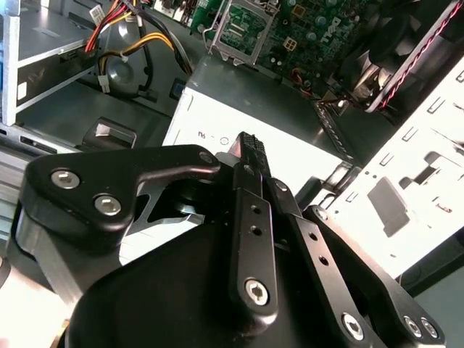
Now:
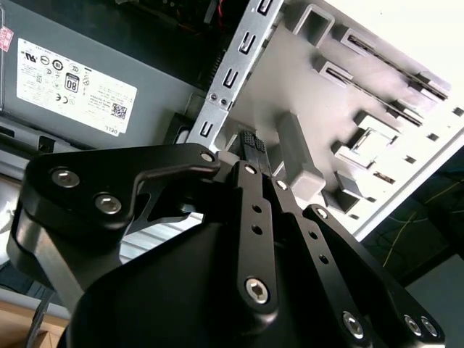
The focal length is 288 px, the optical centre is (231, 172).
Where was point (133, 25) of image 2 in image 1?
[259, 90]
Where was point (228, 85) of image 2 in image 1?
[382, 164]
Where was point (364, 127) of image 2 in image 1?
[435, 166]
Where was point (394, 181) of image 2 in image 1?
[451, 211]
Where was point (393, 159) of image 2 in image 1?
[456, 193]
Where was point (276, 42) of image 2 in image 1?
hidden
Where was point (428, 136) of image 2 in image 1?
out of view
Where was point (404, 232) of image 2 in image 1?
hidden
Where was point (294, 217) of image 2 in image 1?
on the gripper
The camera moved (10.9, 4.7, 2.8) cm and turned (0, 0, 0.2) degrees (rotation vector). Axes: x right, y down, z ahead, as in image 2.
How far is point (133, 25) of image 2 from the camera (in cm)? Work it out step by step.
Match in image 1: (259, 90)
Lens distortion: small
Corrected for the turn = (259, 90) rotated by (0, 0, -0.2) degrees = (259, 90)
Shift in x = 259 - 133 = 126 px
Pixels from centre = 259 - 231 = 28 px
Depth = (focal length * move right - pixels from centre * move ahead) / shift = (288 * 10.9 - 28 * 2.8) / 126 = (3139.2 - 78.4) / 126 = 3060.8 / 126 = 24.3 cm
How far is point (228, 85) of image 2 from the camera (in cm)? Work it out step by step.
Match in image 1: (382, 164)
Lens distortion: small
Corrected for the turn = (382, 164) rotated by (0, 0, -0.2) degrees = (382, 163)
Shift in x = 382 - 228 = 154 px
Pixels from centre = 382 - 231 = 151 px
Depth = (focal length * move right - pixels from centre * move ahead) / shift = (288 * 10.9 - 151 * 2.8) / 154 = (3139.2 - 422.8) / 154 = 2716.4 / 154 = 17.6 cm
